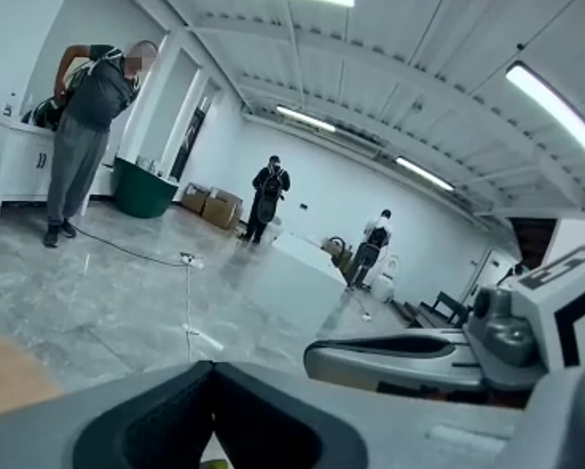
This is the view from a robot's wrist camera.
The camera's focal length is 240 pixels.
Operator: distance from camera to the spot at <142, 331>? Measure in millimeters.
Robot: Approx. 1070 mm
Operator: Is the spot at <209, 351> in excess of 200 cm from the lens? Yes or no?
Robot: No
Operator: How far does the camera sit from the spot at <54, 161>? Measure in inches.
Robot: Approx. 44.1 in
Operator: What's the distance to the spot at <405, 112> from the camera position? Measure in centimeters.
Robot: Approx. 346.0 cm
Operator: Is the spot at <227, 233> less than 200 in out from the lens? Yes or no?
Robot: Yes
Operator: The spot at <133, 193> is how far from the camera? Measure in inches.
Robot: Approx. 97.3 in
